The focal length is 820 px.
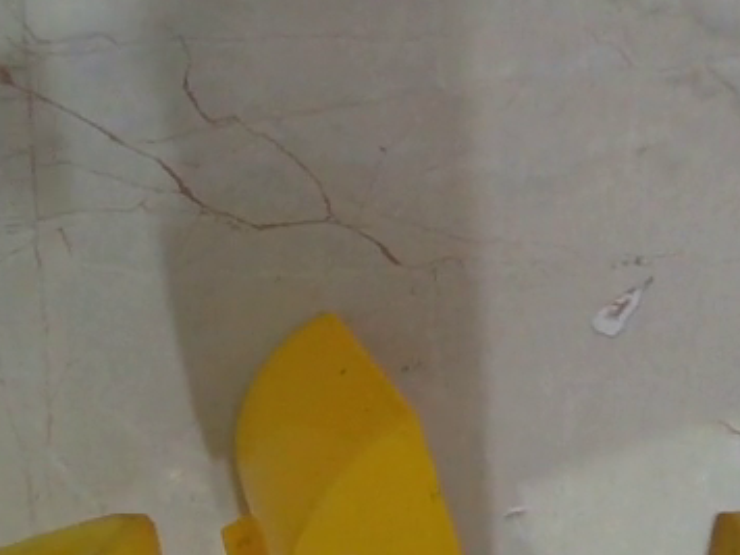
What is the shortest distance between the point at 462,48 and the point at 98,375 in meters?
0.061

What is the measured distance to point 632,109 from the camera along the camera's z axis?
114 millimetres

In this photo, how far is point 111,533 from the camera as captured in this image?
0.086 metres

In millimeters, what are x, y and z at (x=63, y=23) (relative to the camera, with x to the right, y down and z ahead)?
(-33, -27, 89)

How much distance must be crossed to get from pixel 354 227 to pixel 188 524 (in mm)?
45

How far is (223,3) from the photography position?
0.093 metres

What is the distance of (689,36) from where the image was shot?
0.371 ft

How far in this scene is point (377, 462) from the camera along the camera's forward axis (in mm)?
84

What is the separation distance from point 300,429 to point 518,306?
40 mm

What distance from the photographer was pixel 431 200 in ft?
0.355

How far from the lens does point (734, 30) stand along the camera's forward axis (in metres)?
0.115

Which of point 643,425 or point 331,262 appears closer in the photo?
point 331,262

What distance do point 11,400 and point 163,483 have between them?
0.022 meters

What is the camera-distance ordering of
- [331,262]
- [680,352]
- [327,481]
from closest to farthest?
[327,481], [331,262], [680,352]

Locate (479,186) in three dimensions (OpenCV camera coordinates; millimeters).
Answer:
(15, -12, 110)

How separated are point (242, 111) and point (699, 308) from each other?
0.257ft

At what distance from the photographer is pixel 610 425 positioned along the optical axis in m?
0.129

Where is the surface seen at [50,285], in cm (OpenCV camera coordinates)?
(-3.7, 0.1, 9.7)

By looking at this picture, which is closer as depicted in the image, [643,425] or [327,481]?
[327,481]

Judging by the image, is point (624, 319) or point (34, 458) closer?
point (34, 458)

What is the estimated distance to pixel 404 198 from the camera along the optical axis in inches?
4.20

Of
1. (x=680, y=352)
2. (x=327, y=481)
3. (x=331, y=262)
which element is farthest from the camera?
(x=680, y=352)
